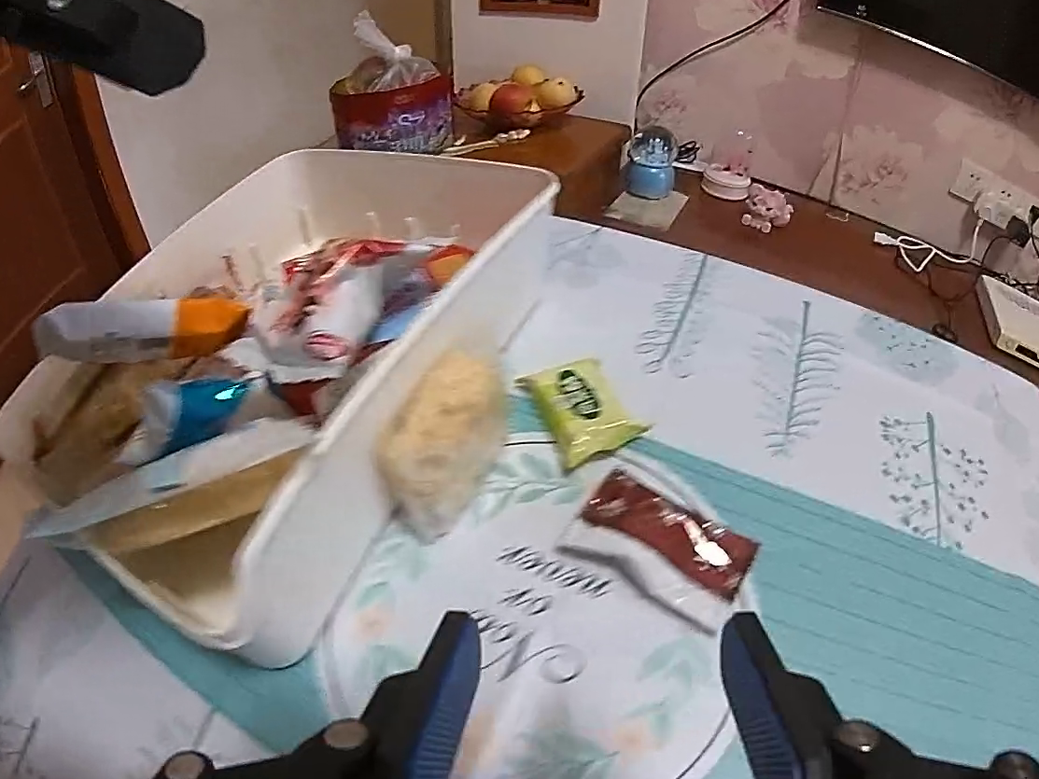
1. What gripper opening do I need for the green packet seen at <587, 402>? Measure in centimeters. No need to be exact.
Maybe 4 centimetres.
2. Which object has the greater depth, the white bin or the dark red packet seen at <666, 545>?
My answer is the dark red packet.
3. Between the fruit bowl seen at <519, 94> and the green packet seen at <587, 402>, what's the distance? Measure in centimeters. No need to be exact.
About 92 centimetres.
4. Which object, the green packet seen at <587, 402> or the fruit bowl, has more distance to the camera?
The fruit bowl lies farther out.
